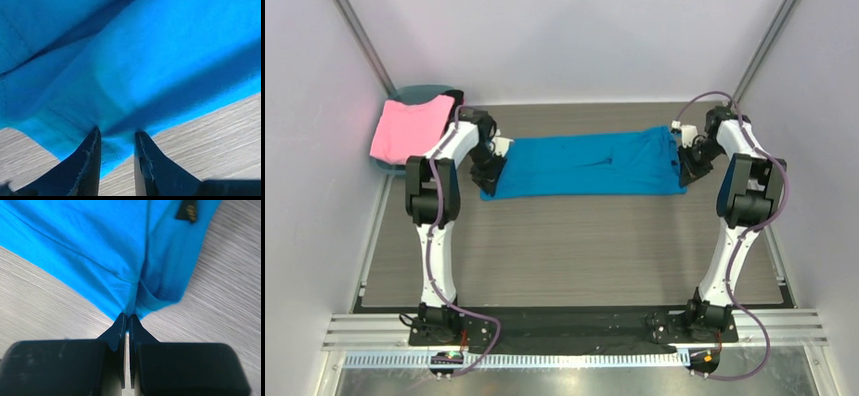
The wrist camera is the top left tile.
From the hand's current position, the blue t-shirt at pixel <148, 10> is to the right.
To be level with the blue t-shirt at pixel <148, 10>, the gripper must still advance 1.1 cm.
